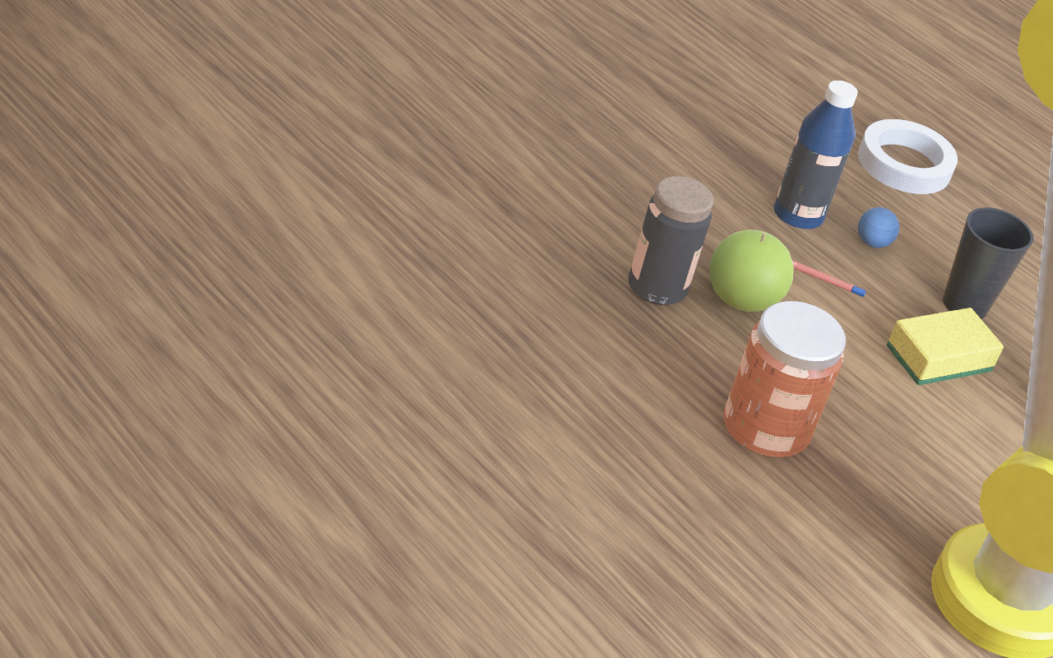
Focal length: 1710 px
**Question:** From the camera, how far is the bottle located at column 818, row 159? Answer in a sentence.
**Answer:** The distance from the camera to the bottle located at column 818, row 159 is 5.7 feet.

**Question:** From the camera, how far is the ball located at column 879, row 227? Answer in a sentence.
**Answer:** The distance from the camera to the ball located at column 879, row 227 is 5.8 feet.

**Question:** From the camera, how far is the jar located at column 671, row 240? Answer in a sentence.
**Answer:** The distance from the camera to the jar located at column 671, row 240 is 5.3 feet.

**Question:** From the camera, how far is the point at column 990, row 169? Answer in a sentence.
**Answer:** The distance from the camera to the point at column 990, row 169 is 6.4 feet.

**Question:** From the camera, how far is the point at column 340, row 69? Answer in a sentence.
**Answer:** The distance from the camera to the point at column 340, row 69 is 6.2 feet.

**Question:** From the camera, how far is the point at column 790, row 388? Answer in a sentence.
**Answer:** The distance from the camera to the point at column 790, row 388 is 4.8 feet.

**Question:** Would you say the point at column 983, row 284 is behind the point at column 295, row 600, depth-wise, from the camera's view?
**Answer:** yes

